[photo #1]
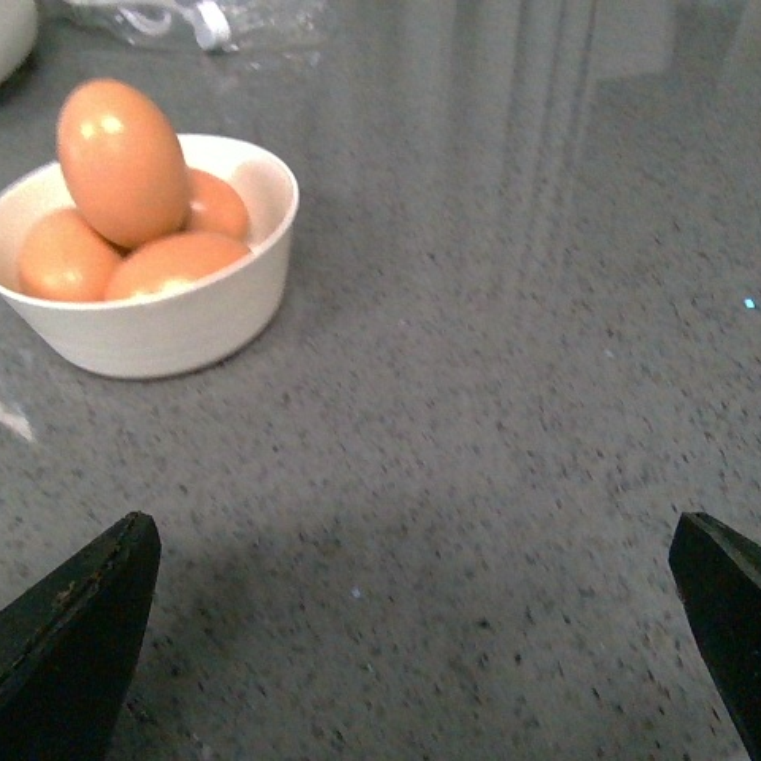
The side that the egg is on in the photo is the left.
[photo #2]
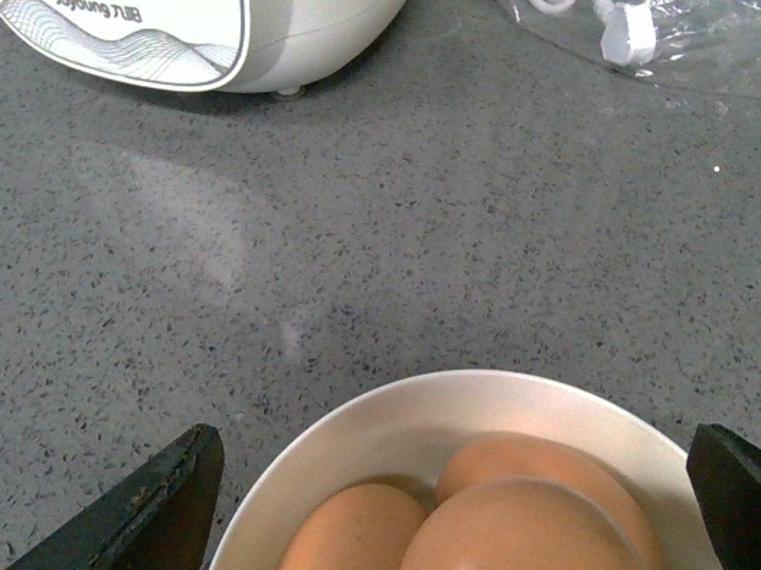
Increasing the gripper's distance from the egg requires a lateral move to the left.
